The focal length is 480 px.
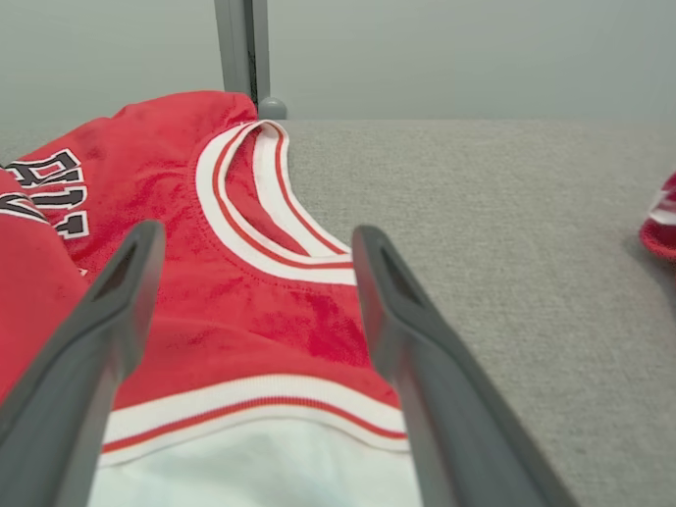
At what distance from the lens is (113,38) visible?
1.904ft

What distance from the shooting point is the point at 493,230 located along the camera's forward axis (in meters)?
0.26

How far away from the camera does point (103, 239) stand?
22.1 centimetres

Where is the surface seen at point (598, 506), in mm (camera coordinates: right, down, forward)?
(80, 78, 166)

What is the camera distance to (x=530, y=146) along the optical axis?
34.2 centimetres

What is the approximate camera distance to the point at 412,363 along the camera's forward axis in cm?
8.1

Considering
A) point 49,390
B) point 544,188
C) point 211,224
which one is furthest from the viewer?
point 544,188

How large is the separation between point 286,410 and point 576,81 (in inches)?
24.73

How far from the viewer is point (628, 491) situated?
17.1 centimetres

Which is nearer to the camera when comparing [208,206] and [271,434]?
[271,434]

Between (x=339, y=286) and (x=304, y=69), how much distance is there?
0.49 meters

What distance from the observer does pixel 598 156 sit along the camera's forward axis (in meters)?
0.33

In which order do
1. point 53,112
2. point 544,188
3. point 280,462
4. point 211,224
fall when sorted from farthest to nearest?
point 53,112
point 544,188
point 211,224
point 280,462

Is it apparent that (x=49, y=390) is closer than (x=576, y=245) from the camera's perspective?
Yes

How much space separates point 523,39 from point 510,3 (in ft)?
0.16

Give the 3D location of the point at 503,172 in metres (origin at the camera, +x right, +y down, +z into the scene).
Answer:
(0.100, -0.051, 0.309)

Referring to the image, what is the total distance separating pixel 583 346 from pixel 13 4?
0.71 m

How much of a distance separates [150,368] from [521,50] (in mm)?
600

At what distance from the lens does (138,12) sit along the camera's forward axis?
558mm

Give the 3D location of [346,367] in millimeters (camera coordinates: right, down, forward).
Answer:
(3, 41, 182)

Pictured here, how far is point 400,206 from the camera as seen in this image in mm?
273

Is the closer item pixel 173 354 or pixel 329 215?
pixel 173 354
